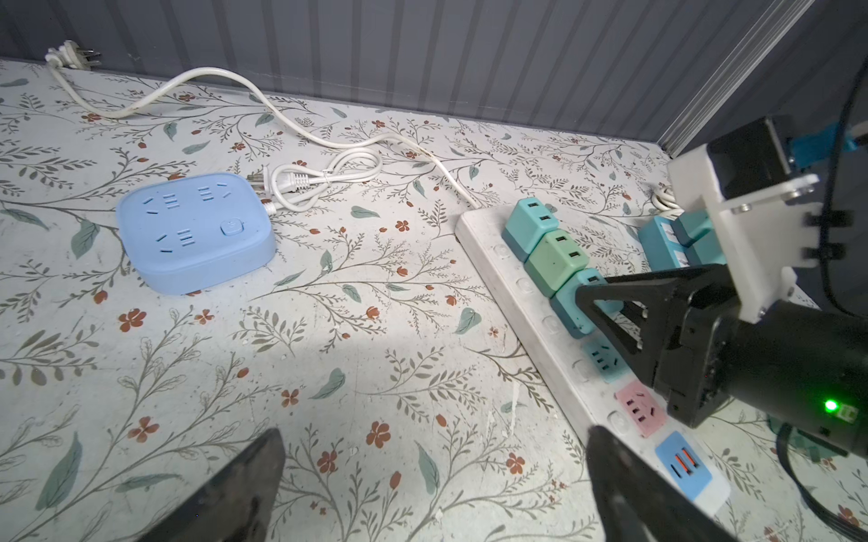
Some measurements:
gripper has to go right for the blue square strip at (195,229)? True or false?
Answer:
false
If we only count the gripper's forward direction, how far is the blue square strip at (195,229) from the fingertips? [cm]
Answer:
17.3 cm
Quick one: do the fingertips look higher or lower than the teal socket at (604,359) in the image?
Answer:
lower
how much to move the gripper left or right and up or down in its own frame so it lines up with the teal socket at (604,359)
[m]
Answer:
0.150 m to the right, 0.096 m down
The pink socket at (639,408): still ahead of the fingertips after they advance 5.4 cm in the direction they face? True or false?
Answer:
true
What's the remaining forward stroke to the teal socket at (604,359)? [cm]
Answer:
14.2 cm
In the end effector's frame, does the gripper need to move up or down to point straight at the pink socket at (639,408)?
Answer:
down
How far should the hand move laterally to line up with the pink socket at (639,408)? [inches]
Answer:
6.6 in to the right
